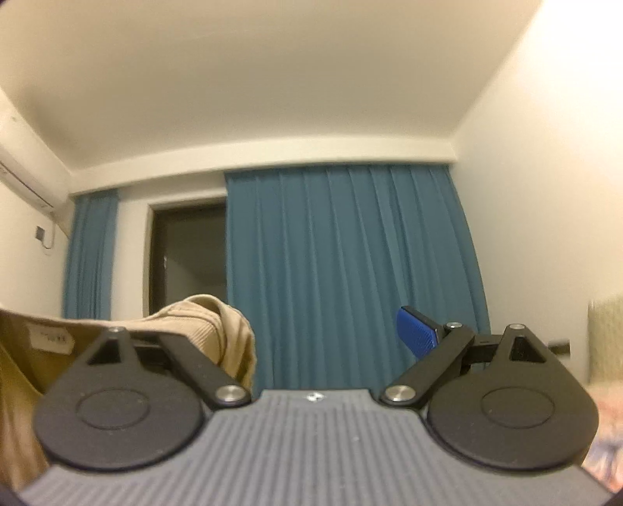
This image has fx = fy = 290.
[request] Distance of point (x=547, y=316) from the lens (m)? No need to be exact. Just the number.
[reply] 1.27
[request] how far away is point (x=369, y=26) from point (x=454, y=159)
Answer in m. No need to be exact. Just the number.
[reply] 1.37
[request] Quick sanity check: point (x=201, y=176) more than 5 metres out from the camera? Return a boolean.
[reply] false
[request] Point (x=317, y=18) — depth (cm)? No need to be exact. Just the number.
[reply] 114
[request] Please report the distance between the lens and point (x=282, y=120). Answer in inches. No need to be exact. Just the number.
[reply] 73
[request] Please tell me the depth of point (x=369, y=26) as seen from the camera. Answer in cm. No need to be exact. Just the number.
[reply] 120
